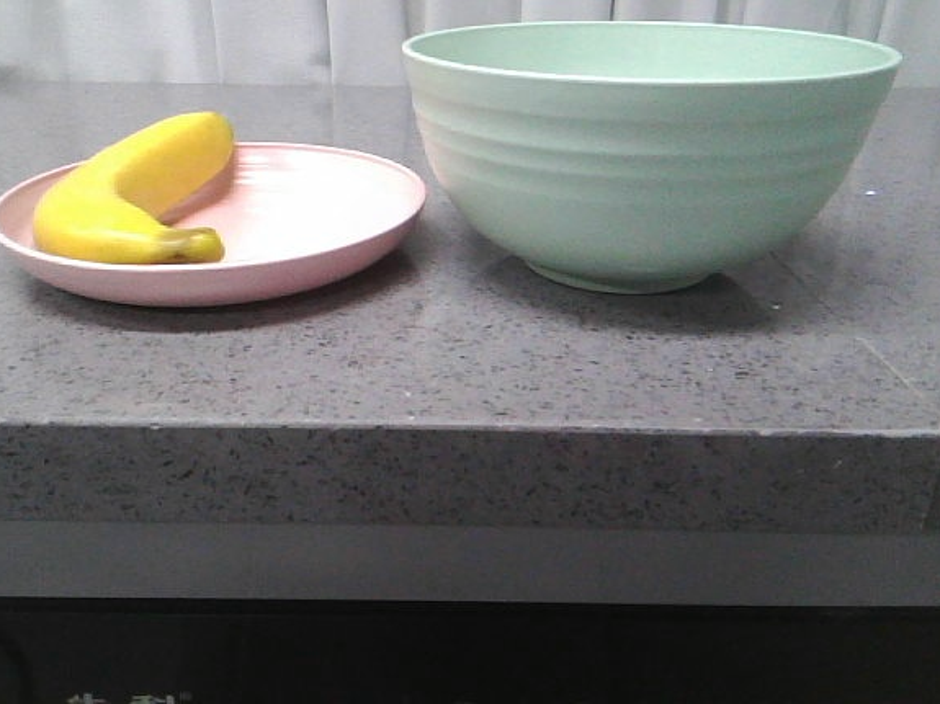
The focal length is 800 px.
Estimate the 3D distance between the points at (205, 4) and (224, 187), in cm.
43.8
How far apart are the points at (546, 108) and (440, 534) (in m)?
0.155
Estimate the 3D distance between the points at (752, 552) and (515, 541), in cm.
8.7
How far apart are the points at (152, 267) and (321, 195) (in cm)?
17.5
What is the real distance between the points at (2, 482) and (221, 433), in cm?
7.7
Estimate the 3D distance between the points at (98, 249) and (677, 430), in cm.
21.4
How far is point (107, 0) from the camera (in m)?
0.816
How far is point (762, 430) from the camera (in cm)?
25.0
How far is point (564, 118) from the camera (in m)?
0.267
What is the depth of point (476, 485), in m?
0.260
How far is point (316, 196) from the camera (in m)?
0.458
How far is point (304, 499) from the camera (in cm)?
26.3
